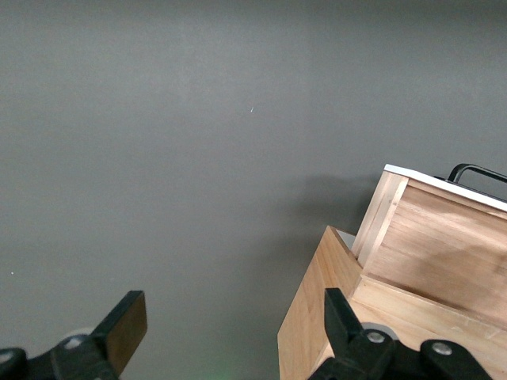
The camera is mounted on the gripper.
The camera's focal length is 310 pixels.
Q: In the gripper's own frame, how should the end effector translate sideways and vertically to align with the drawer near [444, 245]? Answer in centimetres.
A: Right 29 centimetres; down 4 centimetres
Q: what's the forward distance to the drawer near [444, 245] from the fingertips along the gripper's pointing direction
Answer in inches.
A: Roughly 11 inches
